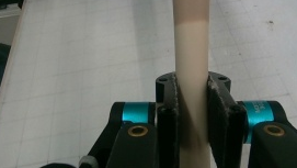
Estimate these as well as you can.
Tell me which of the shaft at (191,63) and pixel (58,98) sits nearer to the lens. Tell me briefly.
The shaft at (191,63).
Which one is more distant from the lens: pixel (295,136) or pixel (250,5)? Tell me briefly.
Pixel (250,5) is farther.
What's the range from the camera to pixel (178,155)? A rough figure will do. Tell me briefly.
The camera is 8cm from pixel (178,155).
what is distance of pixel (197,25) to the camera
A rough figure will do. Tell me briefly.
That's 8cm.
Can you tell how far pixel (240,132) is from the camera? A rough figure will do. Tell me briefly.
That's 7cm.
